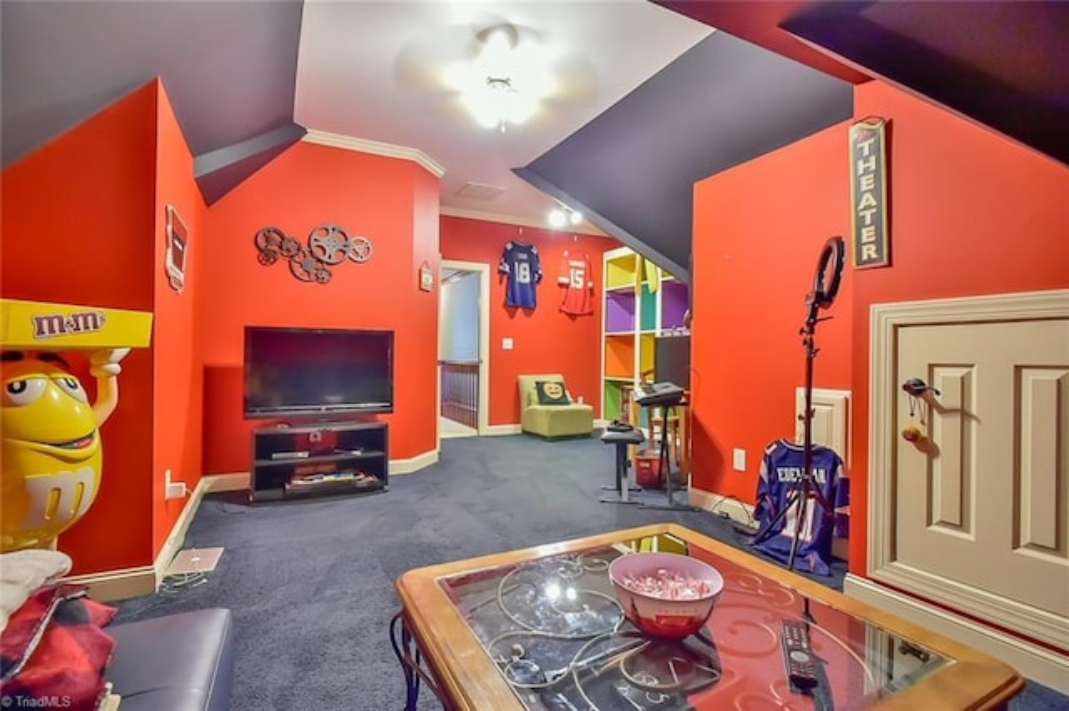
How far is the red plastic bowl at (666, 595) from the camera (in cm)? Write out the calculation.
Endpoints: (610, 582), (724, 582)
True size ≈ 22.0 cm
Apparent size = 724 - 610 = 114 px
Focal length ≈ 500 px
Depth = focal length · true size / apparent size = 500 · 22.0 / 114 = 96.5 cm
